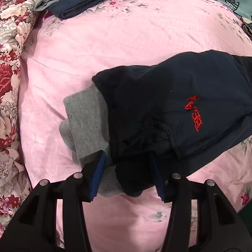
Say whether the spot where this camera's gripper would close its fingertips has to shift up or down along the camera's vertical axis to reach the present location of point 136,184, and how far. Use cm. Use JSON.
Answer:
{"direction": "down", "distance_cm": 2.9}

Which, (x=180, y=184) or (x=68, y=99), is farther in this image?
(x=68, y=99)

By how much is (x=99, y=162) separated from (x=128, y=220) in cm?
11.0

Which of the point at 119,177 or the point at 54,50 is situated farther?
the point at 54,50

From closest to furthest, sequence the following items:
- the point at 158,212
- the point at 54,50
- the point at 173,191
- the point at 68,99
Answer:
the point at 173,191 → the point at 68,99 → the point at 158,212 → the point at 54,50

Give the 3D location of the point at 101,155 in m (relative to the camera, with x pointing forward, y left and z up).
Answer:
(0.104, 0.022, -0.027)

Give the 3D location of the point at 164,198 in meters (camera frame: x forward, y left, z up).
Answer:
(0.061, -0.024, -0.045)

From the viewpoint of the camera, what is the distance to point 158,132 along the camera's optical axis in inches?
4.86

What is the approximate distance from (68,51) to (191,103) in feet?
0.705

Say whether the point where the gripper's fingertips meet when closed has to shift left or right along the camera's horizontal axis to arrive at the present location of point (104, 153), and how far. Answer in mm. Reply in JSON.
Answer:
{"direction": "left", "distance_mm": 20}

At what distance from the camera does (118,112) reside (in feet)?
0.388

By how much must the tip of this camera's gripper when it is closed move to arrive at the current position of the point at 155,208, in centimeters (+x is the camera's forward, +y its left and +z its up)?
(0.0, -4.1, -8.0)

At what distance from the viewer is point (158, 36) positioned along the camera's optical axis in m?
0.171

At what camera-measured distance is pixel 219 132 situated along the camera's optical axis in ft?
0.412

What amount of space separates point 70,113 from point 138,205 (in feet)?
0.455

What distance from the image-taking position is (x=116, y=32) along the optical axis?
0.171 meters

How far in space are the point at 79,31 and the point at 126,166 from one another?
256mm

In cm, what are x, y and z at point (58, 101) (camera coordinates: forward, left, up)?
(15.4, 10.1, 3.5)

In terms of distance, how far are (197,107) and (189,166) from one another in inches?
2.70

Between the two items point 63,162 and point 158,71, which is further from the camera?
point 63,162

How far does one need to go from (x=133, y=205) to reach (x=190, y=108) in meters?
0.140

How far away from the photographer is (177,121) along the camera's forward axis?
0.122 m

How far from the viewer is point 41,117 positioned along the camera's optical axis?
0.503 ft

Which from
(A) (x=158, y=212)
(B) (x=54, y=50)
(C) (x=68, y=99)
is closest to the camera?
(C) (x=68, y=99)

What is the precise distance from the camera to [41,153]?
146 millimetres

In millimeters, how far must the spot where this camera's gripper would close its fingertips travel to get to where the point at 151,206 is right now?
84

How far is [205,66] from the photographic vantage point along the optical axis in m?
0.117
